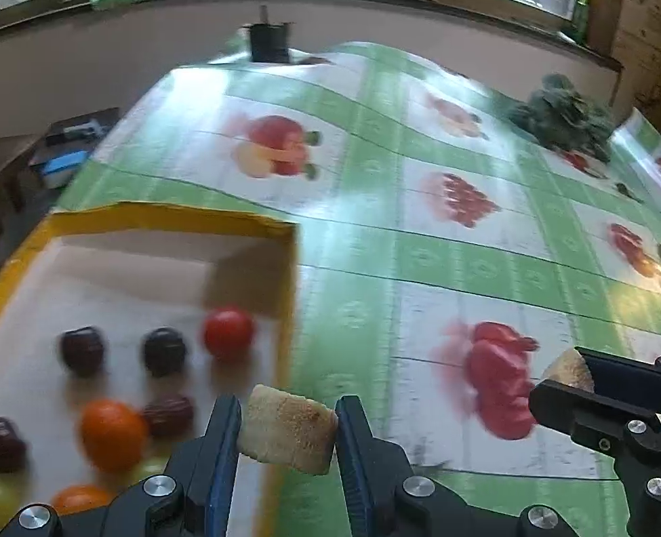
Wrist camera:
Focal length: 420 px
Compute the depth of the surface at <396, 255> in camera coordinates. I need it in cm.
About 31.9 cm.
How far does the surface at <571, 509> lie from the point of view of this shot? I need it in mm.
I'd estimate 178 mm.
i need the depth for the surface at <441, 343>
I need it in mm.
I'd estimate 259 mm.
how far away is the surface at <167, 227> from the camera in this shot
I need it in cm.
26.3 cm or so.
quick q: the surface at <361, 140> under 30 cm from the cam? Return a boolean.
False
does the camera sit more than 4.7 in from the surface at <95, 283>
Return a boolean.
True
